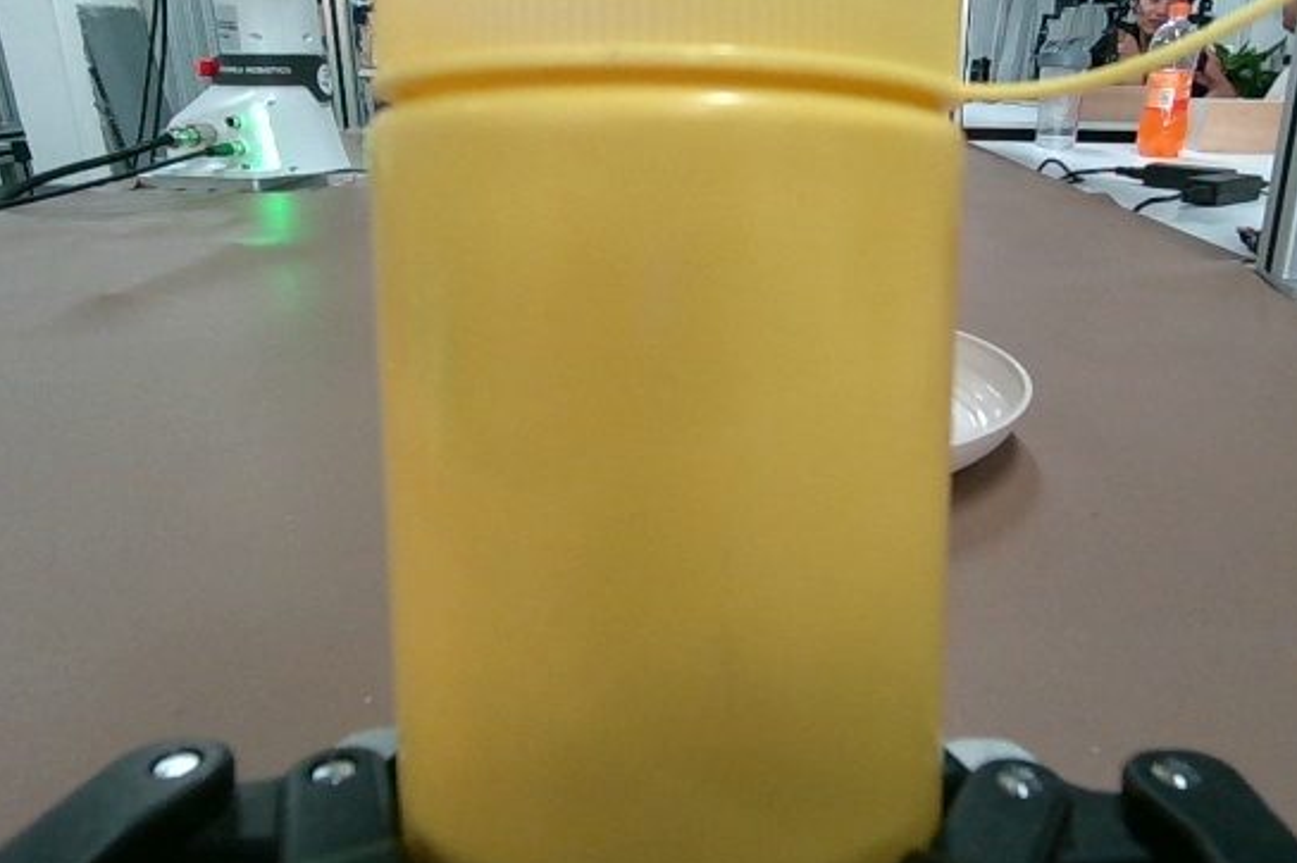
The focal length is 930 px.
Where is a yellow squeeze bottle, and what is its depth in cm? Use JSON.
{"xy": [675, 368], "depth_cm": 7.5}
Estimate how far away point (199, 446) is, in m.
0.386
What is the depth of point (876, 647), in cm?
8.6
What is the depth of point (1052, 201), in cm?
102.7
